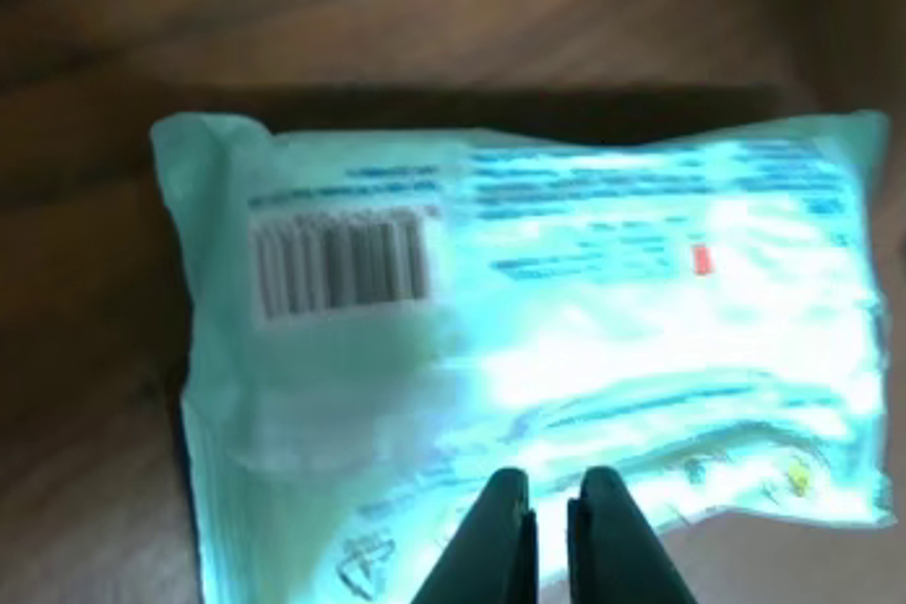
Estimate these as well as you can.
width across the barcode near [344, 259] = 1.3 centimetres
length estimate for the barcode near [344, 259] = 2.3 centimetres
